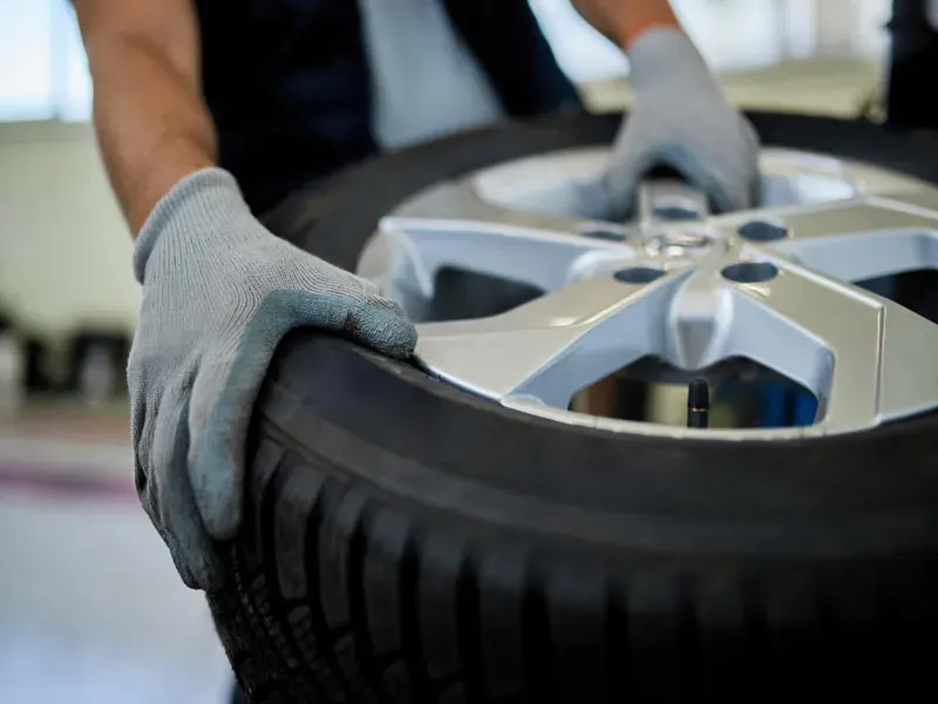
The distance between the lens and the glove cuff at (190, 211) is 1008 millimetres.
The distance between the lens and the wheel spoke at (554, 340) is 979 millimetres.
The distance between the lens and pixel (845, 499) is 797 millimetres.
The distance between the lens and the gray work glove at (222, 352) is 882 millimetres.
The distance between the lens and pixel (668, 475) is 815 millimetres.
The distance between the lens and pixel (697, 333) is 1050 millimetres.
